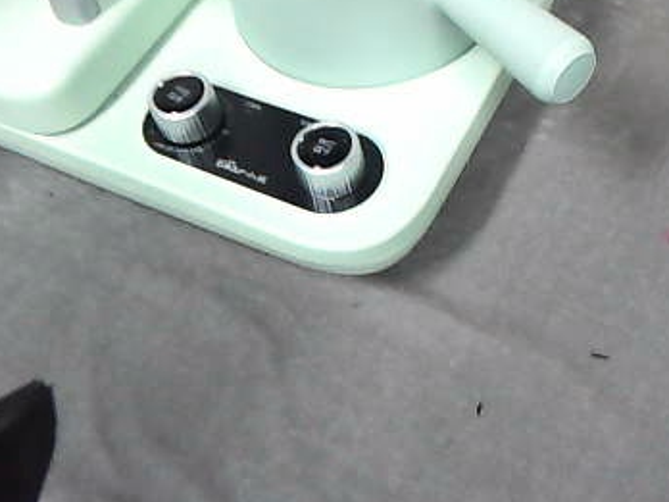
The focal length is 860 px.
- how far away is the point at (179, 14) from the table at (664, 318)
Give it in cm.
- approx 30.5cm
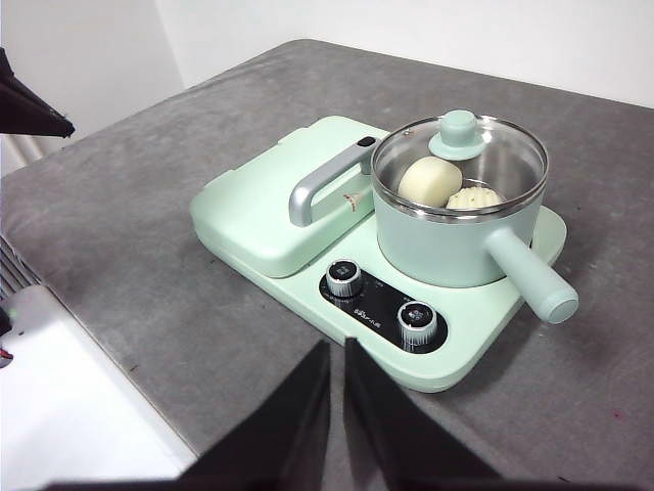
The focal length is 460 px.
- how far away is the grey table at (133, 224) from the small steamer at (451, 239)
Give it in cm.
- approx 46.7cm
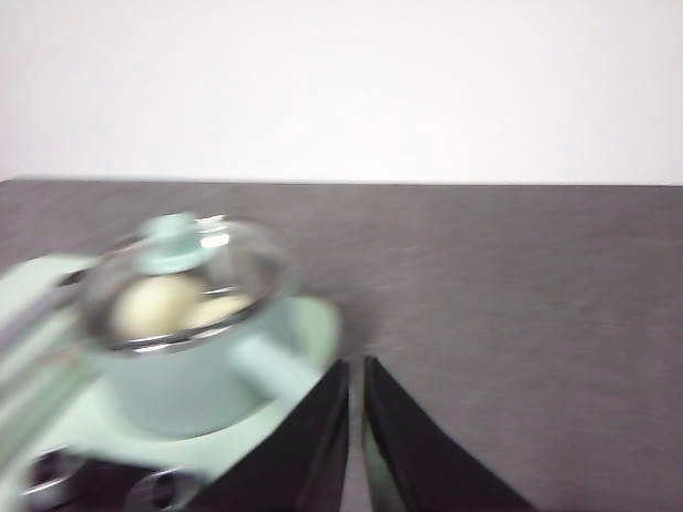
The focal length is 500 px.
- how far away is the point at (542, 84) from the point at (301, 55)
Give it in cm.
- approx 34.4cm
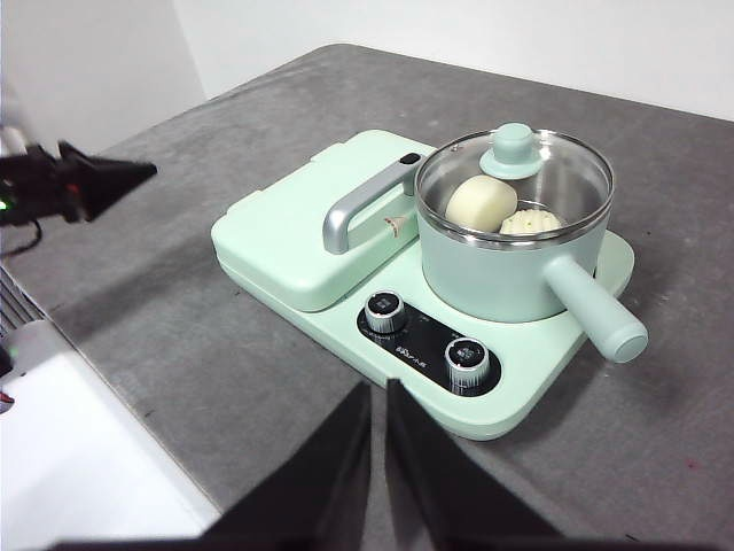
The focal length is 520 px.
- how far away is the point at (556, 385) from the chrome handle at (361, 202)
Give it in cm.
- approx 23.0cm
